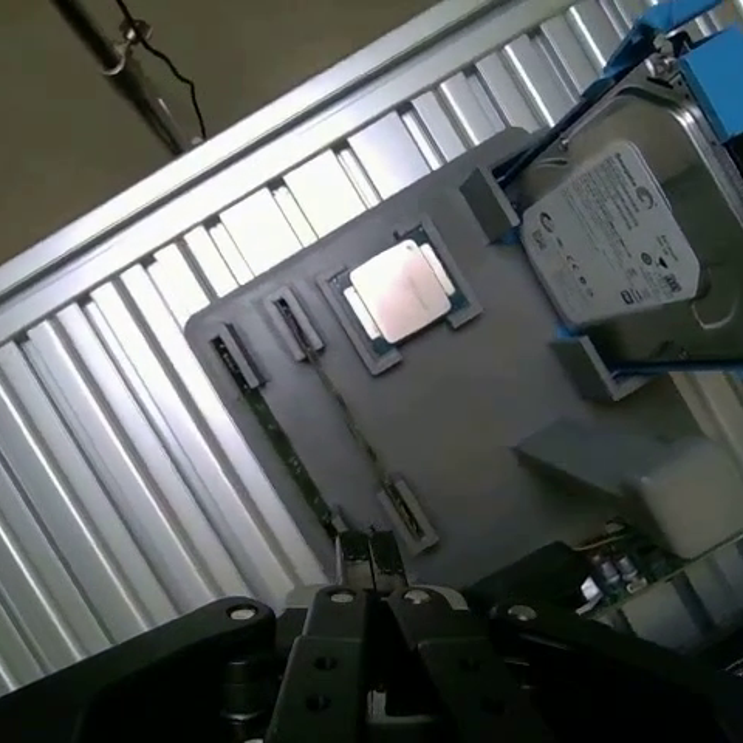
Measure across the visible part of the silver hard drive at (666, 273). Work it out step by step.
Actual size ≈ 9.8 cm
Edge pixels: (580, 118), (714, 359)
Apparent size = √((714 − 580)² + (359 − 118)²) = 276 px
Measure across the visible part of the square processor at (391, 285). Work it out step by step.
Actual size ≈ 4.3 cm
Edge pixels: (374, 257), (419, 332)
Apparent size = √((419 − 374)² + (332 − 257)²) = 87 px
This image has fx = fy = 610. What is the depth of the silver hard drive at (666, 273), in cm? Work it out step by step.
Depth = focal length × actual size / apparent size = 610 × 9.8 / 276 = 21.7 cm
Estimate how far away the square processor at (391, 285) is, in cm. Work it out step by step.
Depth = focal length × actual size / apparent size = 610 × 4.3 / 87 = 30.1 cm
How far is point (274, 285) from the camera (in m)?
0.316
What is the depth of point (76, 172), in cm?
114.9
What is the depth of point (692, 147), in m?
0.172
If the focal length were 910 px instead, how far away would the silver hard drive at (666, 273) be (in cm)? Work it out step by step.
Depth = focal length × actual size / apparent size = 910 × 9.8 / 276 = 32.3 cm
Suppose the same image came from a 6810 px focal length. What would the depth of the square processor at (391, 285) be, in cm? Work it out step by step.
Depth = focal length × actual size / apparent size = 6810 × 4.3 / 87 = 336.6 cm
